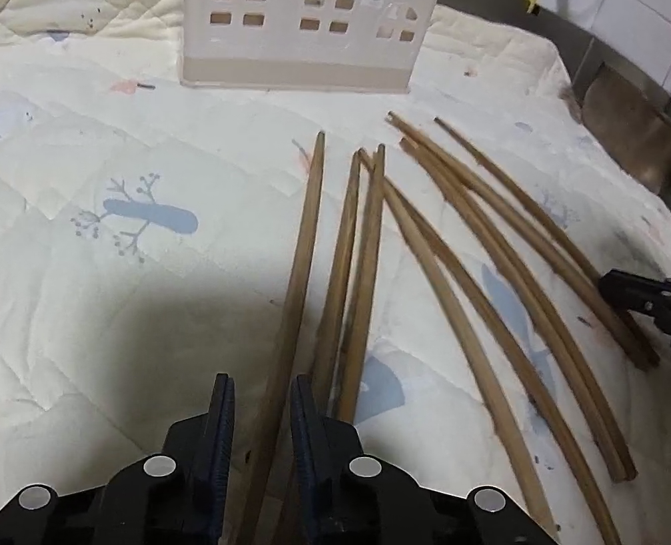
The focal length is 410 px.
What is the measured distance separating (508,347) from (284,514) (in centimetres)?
12.1

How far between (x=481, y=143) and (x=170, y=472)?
1.029ft

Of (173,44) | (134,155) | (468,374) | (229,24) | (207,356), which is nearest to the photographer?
(207,356)

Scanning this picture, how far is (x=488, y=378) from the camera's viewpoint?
0.533 ft

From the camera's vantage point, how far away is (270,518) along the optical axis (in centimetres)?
11.0

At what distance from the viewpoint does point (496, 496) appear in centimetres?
7.0

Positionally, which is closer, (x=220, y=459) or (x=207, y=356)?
(x=220, y=459)

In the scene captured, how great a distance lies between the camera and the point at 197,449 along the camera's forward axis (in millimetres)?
78

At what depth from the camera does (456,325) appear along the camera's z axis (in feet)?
0.582

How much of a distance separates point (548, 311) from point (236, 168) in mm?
181

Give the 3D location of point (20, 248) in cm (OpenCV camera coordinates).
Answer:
(-13.7, -1.2, 14.2)

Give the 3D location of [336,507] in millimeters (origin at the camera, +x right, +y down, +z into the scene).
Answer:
(2, 45, 71)

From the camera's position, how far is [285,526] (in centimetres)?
10.9

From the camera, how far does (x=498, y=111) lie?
368mm

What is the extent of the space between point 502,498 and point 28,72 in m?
0.358

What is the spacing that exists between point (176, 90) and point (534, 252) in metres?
0.258

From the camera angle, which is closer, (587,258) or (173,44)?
(587,258)

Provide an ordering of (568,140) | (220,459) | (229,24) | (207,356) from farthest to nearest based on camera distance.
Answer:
1. (568,140)
2. (229,24)
3. (207,356)
4. (220,459)

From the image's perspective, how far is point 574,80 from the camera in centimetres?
56.2

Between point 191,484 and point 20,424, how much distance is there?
0.084 metres

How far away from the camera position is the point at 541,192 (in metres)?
0.283

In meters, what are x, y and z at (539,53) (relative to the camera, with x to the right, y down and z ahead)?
(0.302, -0.304, 0.470)

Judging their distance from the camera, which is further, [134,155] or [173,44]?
[173,44]
